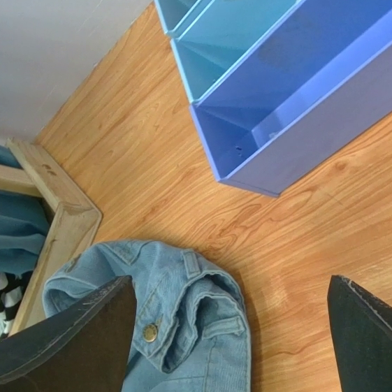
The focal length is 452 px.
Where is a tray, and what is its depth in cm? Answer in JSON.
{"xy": [335, 121], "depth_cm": 31.0}
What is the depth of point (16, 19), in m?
0.54
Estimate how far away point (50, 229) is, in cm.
53.6
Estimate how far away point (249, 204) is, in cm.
40.8
